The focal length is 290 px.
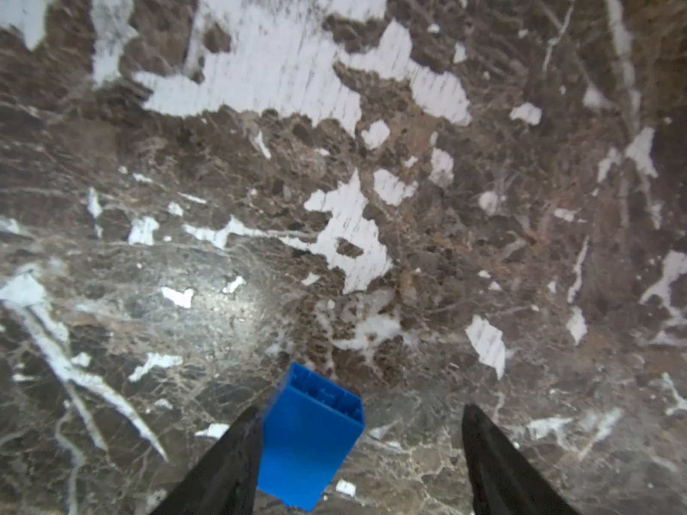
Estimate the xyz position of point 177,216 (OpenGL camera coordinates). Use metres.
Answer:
(-0.056, 0.013, -0.102)

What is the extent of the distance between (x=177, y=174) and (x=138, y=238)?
0.025m

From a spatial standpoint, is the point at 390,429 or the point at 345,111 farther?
the point at 390,429

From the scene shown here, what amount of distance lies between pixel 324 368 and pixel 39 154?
11.4 cm

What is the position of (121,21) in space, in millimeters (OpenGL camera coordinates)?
(-66, 66, -91)

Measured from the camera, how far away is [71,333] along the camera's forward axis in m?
0.109

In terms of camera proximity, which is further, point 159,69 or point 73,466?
point 73,466

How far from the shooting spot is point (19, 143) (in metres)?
0.097

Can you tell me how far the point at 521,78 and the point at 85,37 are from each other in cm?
13.8

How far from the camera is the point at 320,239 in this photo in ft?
0.343

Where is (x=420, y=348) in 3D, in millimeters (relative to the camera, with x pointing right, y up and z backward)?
(31, -34, -113)

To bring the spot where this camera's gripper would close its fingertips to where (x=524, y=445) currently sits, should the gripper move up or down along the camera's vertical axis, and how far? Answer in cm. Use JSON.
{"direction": "down", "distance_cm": 2.8}

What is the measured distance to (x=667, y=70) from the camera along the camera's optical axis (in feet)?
0.314

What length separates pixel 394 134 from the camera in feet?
0.323

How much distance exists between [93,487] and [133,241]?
3.78 inches

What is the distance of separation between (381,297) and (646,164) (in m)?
0.111

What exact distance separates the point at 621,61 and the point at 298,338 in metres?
0.149

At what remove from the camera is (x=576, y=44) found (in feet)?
0.308

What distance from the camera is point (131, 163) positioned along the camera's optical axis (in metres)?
0.099

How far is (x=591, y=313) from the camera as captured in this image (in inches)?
4.42

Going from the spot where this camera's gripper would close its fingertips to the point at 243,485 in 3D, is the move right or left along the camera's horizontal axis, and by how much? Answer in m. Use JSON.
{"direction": "left", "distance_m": 0.033}

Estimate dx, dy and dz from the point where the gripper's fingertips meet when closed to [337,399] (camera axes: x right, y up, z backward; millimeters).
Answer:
(-7, 0, -16)

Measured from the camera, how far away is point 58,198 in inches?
3.95

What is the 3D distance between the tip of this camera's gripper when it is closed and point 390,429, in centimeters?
3.4
